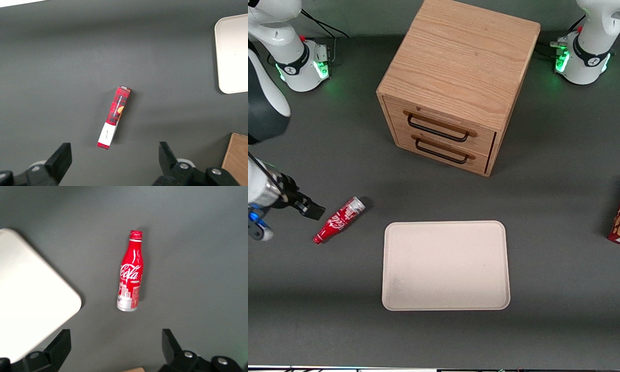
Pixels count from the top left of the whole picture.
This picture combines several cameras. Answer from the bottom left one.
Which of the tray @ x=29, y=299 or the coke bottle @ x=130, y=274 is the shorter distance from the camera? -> coke bottle
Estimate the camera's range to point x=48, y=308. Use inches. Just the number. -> 16.9
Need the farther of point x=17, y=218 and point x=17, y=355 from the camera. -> point x=17, y=355
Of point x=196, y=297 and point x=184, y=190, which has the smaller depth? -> point x=184, y=190
